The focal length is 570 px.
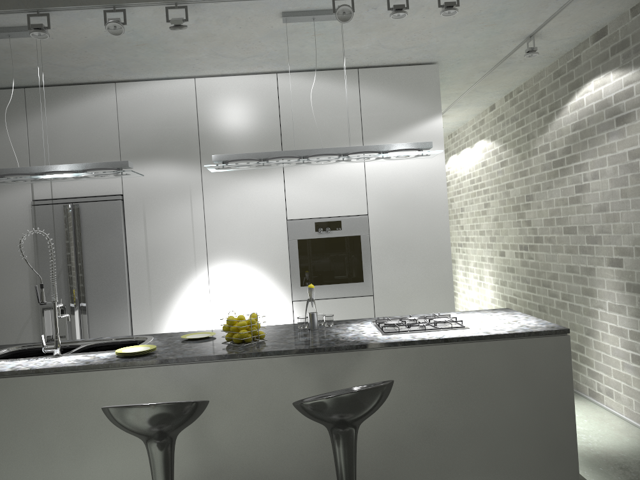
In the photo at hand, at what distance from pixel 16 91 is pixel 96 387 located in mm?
3075

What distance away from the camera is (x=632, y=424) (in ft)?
13.9

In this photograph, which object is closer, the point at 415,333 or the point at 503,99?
the point at 415,333

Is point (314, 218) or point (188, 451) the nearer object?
point (188, 451)

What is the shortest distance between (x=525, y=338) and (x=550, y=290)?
2.77 meters

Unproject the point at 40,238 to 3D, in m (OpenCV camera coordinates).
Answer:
(-2.34, -0.01, 4.74)

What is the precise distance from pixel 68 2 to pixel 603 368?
4.69 metres

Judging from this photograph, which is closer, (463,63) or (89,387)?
(89,387)

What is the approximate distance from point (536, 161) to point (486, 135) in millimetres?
1509

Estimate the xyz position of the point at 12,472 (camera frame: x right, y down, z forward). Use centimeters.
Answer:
(-158, 120, 291)

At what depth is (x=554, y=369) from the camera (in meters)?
3.01

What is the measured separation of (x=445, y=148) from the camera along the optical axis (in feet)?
29.5

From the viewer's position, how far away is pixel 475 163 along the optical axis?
7537mm

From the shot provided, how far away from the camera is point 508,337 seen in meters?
3.00

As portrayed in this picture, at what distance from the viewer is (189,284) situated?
483 centimetres

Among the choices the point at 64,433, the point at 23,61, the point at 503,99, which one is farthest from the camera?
the point at 503,99

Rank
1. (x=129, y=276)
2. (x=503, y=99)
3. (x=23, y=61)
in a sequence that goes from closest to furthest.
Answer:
(x=23, y=61), (x=129, y=276), (x=503, y=99)

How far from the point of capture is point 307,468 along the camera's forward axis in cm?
296

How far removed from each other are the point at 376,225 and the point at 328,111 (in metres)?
1.07

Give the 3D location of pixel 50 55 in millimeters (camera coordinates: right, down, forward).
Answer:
(-1953, -1335, 4101)

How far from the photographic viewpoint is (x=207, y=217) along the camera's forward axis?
4832mm

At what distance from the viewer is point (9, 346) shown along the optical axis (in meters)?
3.69

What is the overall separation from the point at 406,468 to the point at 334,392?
684 millimetres
